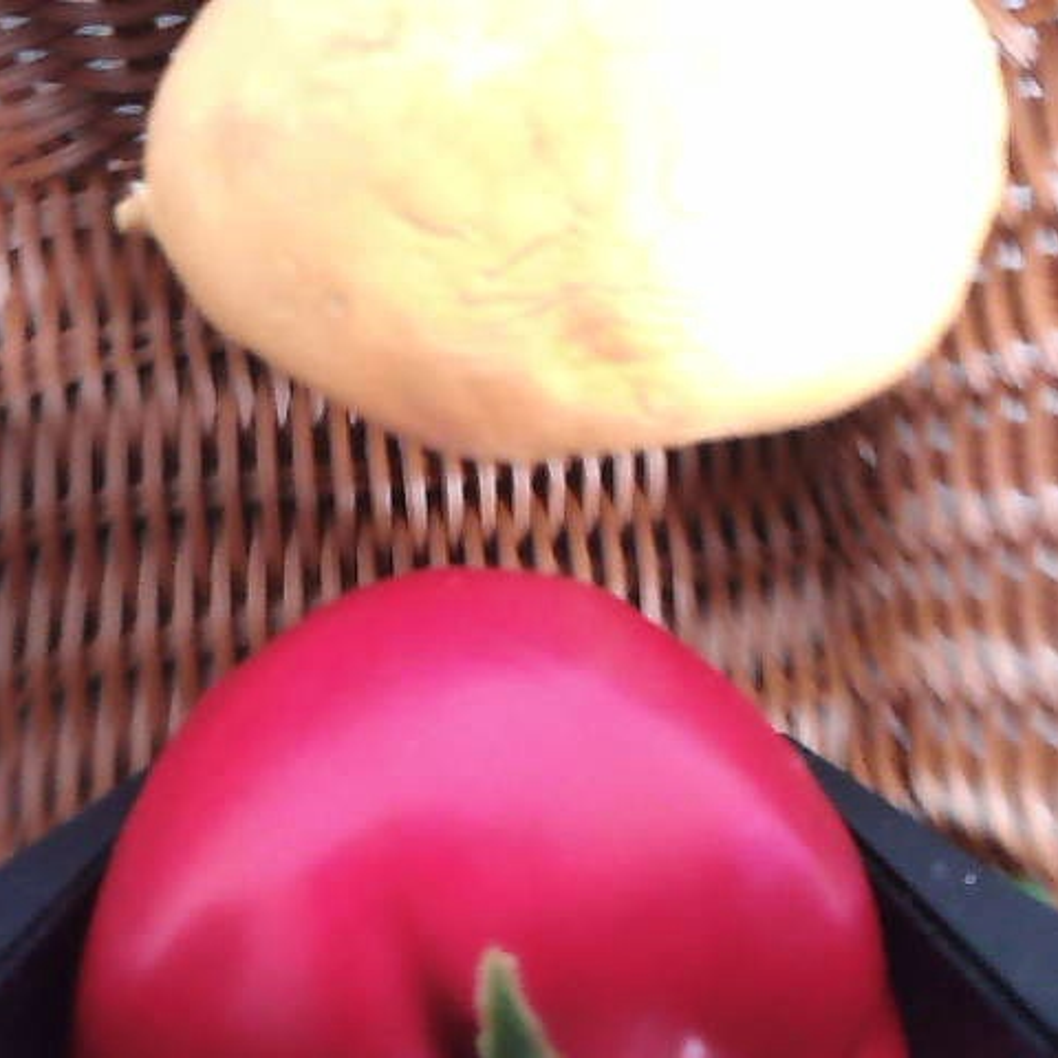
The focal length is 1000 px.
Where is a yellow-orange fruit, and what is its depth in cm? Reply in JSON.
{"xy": [571, 210], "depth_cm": 9.3}
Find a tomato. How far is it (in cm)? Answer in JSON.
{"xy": [492, 827], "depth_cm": 7.0}
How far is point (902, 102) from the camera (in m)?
0.100
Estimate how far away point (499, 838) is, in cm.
7.0
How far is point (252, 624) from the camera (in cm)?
15.2
